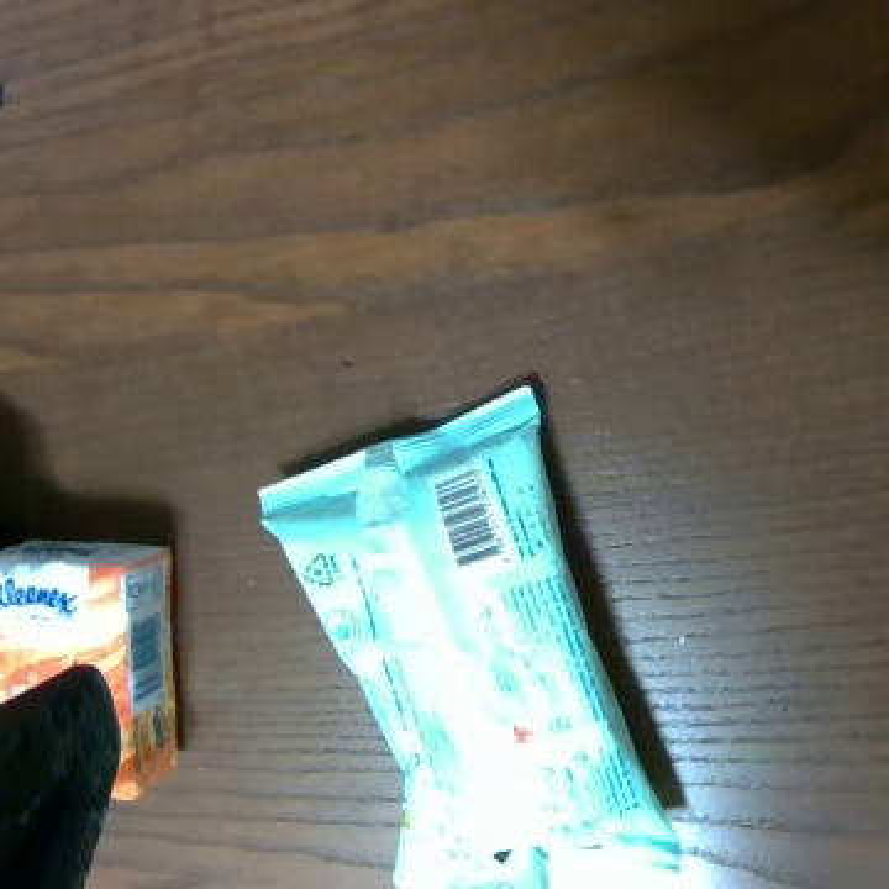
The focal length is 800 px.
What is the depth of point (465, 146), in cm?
21.8
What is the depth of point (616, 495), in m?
0.219
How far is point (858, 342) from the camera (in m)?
0.200
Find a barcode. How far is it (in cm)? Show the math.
Position in the image: (460, 490)
Endpoints: (455, 475), (479, 558)
Span in pixels = sqrt((479 - 455)^2 + (558 - 475)^2) = 86 px
Actual span: about 2.3 cm
Distance = focal length * actual span / span in pixels = 800 * 2.3 / 86 = 21.4 cm
